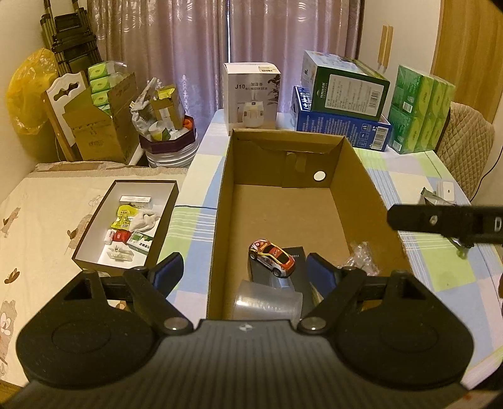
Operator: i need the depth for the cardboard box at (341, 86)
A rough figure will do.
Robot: 50 centimetres
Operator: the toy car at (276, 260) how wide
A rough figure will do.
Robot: 3 centimetres
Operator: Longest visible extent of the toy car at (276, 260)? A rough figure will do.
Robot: 6 centimetres
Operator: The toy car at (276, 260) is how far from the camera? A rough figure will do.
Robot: 28 centimetres
